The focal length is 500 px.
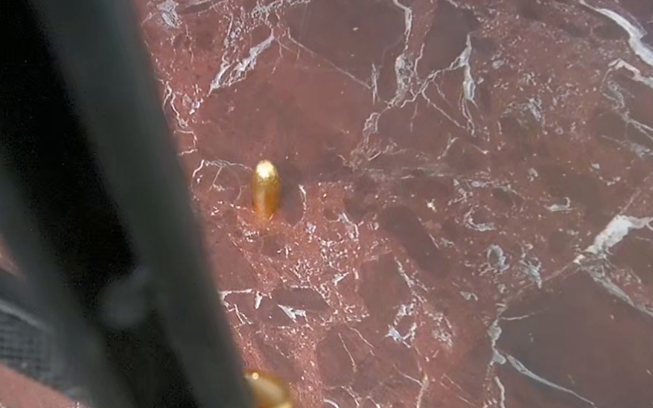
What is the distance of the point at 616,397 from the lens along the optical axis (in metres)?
0.298

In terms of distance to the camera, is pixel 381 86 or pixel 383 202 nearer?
pixel 383 202

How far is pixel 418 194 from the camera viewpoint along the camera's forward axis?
13.89 inches

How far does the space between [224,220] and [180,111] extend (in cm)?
9.6

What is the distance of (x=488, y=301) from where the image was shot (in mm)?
320

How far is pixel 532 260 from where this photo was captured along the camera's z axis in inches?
13.22

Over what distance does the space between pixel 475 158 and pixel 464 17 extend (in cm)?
11.9

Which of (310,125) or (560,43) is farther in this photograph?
(560,43)

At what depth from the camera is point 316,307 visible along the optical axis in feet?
1.012

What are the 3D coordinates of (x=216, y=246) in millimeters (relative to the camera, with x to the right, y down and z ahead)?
(-74, 26, 324)

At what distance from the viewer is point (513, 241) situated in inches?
13.42

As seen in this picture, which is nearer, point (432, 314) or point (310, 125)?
point (432, 314)

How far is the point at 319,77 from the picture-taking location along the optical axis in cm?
39.8

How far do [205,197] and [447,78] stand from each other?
0.191 m

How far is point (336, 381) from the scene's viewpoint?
0.287 meters

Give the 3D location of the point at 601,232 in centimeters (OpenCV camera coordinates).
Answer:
(16.0, 2.0, 34.8)

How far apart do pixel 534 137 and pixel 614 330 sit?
0.126 m

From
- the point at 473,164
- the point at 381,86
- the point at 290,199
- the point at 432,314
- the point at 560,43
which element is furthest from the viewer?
the point at 560,43

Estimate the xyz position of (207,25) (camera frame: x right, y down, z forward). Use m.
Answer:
(-0.099, -0.132, 0.418)

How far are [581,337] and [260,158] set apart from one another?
21.9 centimetres

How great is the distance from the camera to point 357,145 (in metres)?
0.369

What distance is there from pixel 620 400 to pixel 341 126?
224 millimetres

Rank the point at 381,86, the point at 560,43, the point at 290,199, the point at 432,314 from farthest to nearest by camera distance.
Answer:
1. the point at 560,43
2. the point at 381,86
3. the point at 290,199
4. the point at 432,314
